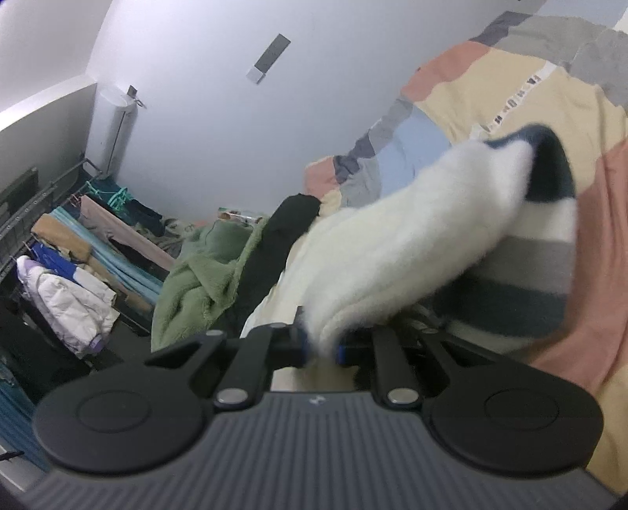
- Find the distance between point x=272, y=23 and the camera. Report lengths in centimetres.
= 132.7
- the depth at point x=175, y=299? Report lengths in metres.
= 0.798
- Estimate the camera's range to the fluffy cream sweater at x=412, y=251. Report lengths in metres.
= 0.099
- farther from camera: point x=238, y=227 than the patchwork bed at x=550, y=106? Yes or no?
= Yes
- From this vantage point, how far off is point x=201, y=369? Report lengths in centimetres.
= 6.6
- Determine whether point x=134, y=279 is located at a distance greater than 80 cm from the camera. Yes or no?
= Yes
